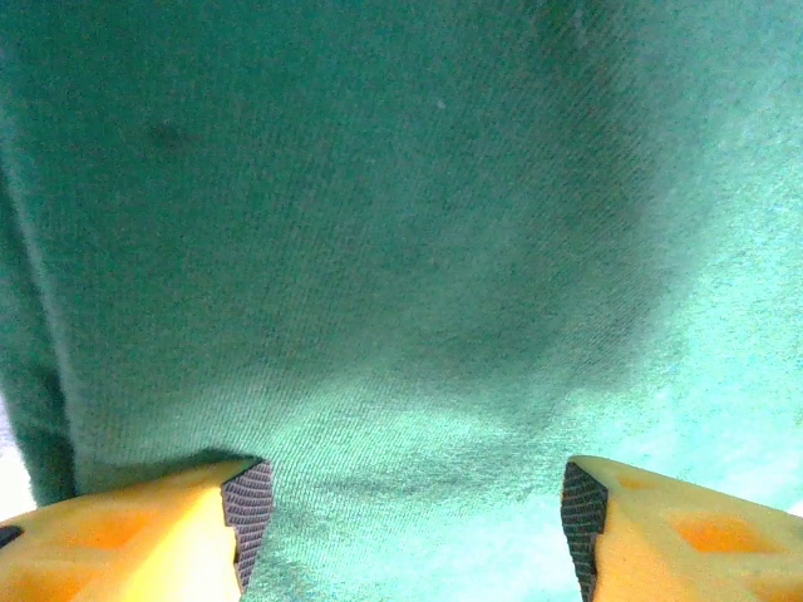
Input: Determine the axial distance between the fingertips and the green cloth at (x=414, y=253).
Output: Approximately 0.9 cm
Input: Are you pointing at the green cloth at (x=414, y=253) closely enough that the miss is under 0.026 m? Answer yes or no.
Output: No
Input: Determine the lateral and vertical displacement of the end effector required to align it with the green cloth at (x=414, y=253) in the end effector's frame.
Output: 0.1 cm right; 4.3 cm up
